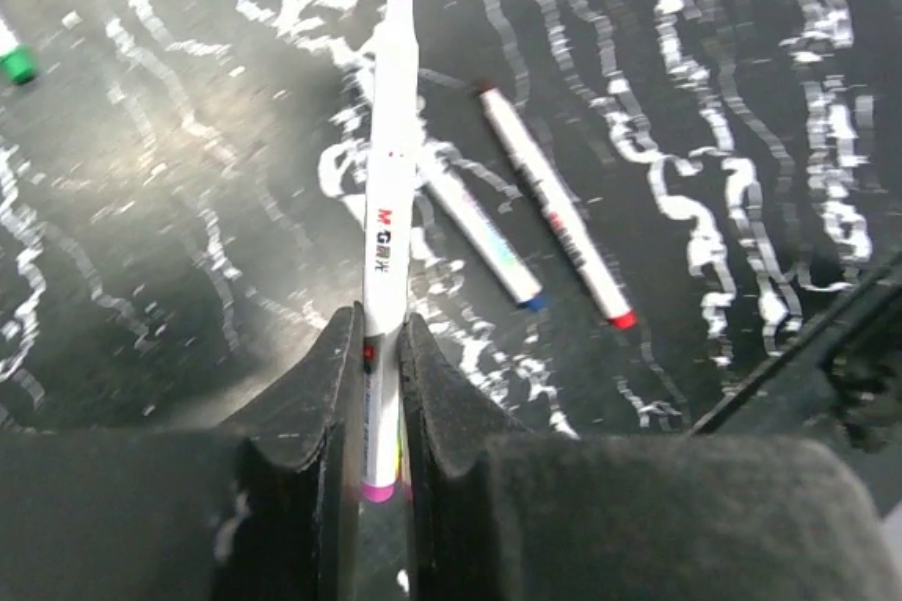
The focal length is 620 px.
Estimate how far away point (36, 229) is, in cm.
21.1
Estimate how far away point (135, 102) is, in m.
0.222
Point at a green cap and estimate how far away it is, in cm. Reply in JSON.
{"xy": [18, 65], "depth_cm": 20.2}
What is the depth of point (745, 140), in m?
0.329
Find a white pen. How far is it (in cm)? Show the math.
Pixel: (562, 214)
Endpoints: (484, 84), (630, 326)
Apparent size = √((630 − 484)² + (326 − 84)²) = 283 px
Real size ≈ 13.2 cm
Distance from the camera = focal length × real size / apparent size = 620 × 13.2 / 283 = 28.9 cm
